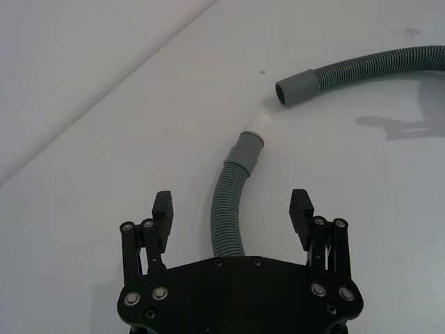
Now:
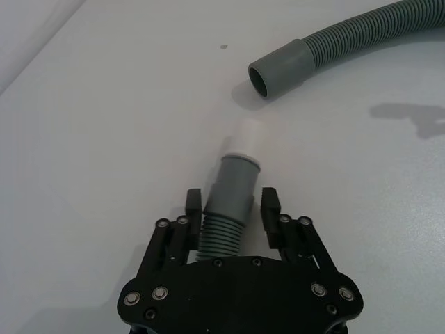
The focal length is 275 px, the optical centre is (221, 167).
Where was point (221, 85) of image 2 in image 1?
[257, 95]
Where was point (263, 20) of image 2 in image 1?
[293, 58]
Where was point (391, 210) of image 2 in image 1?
[356, 179]
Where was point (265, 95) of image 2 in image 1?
[284, 103]
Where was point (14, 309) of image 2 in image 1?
[122, 195]
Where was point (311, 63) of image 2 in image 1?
[317, 85]
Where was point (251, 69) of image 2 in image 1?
[277, 85]
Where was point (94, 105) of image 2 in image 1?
[176, 98]
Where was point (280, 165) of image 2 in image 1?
[286, 144]
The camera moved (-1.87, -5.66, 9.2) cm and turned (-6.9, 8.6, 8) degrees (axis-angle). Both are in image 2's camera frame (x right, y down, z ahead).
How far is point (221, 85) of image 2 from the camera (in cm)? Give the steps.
In image 1: (257, 95)
Lens distortion: small
With the camera's turn undone = (257, 95) rotated by (6.9, -8.6, -8) degrees = (203, 57)
Disparity in y = 57 − 85 = -28 px
Pixels from centre = 57 − 167 = -110 px
Depth = (focal length × move down − pixels from centre × move ahead) / disparity = (275 × (-5.66) − (-110) × 9.2) / (-28) = (-1556.5 − (-1012)) / (-28) = -544.5 / (-28) = 19.4 cm
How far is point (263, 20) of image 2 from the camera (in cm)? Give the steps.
In image 1: (293, 58)
Lens distortion: small
With the camera's turn undone = (293, 58) rotated by (6.9, -8.6, -8) degrees = (235, 14)
Disparity in x = 235 − 263 = -28 px
Pixels from centre = 235 − 221 = 14 px
Depth = (focal length × move right − pixels from centre × move ahead) / disparity = (275 × (-1.87) − 14 × 9.2) / (-28) = (-514.25 − 128.8) / (-28) = -643.05 / (-28) = 23.0 cm
